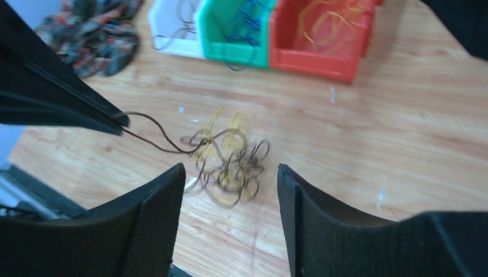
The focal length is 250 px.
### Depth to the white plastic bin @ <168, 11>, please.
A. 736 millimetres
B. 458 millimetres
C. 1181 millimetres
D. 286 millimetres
B

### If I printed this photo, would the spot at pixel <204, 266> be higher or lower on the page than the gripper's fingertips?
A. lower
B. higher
A

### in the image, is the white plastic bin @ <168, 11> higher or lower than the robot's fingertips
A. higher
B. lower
A

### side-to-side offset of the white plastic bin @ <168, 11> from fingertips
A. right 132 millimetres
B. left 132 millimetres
B

